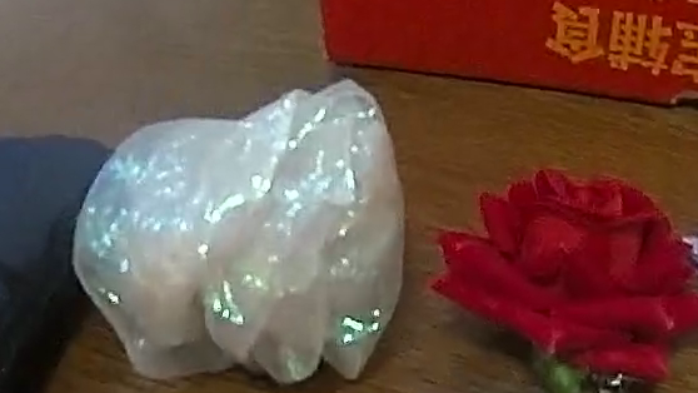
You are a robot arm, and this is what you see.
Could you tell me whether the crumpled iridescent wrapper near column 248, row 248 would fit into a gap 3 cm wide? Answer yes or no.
no
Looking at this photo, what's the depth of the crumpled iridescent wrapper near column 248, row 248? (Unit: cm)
16.7 cm
